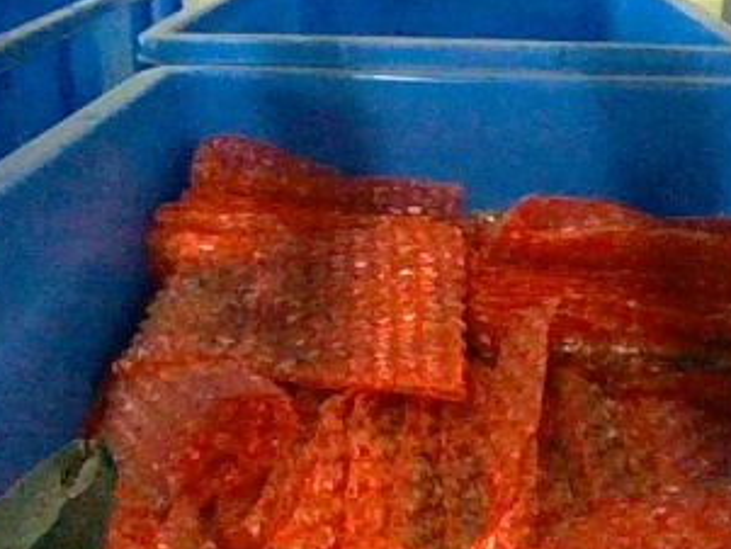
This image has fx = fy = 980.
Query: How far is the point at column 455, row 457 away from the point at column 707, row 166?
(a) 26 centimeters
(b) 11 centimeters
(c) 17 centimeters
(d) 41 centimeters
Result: a
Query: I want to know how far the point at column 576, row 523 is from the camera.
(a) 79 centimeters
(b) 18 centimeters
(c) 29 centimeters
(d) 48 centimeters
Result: c
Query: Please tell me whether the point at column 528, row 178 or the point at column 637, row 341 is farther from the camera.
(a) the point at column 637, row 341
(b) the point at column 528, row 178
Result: b
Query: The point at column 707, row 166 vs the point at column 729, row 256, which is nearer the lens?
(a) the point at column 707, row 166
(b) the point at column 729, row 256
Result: b
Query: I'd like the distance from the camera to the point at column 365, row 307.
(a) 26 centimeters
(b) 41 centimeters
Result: b
